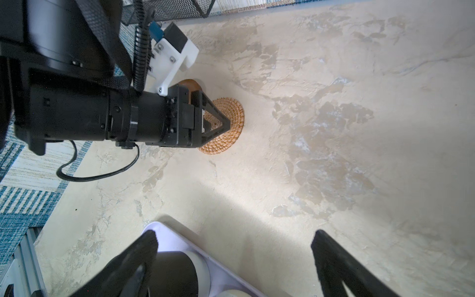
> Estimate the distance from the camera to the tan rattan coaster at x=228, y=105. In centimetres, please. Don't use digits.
Thirty-one centimetres
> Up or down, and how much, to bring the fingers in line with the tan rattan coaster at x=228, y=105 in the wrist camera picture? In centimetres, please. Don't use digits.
Up: one centimetre
